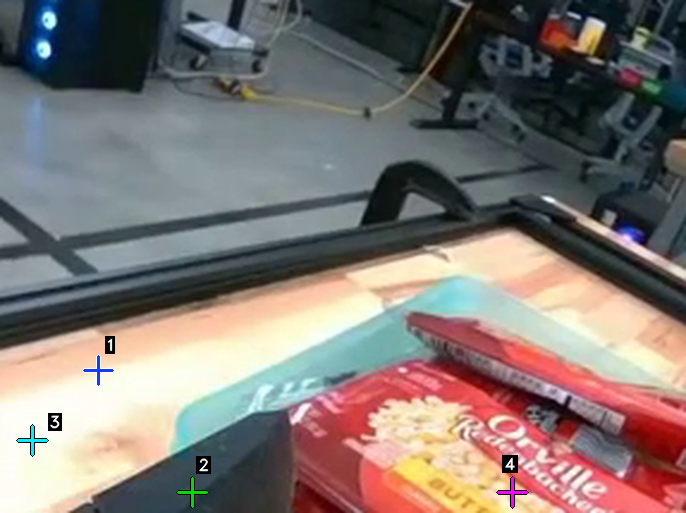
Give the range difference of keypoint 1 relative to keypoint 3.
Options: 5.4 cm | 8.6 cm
5.4 cm
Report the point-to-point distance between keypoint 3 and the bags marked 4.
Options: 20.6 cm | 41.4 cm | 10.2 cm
20.6 cm
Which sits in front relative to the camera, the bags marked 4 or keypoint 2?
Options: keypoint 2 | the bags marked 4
keypoint 2
